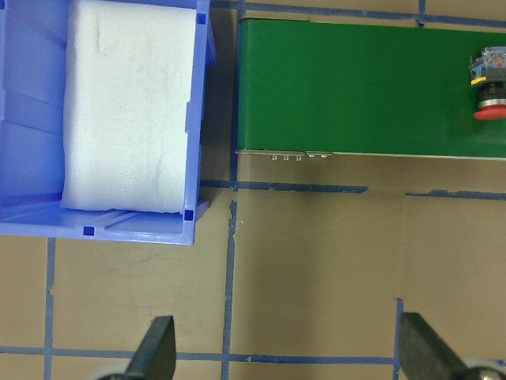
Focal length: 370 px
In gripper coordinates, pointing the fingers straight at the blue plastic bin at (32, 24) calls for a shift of 25.0 cm left and 20.7 cm up.
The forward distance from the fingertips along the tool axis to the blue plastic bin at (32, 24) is 24.8 cm.
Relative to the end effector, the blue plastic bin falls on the left.
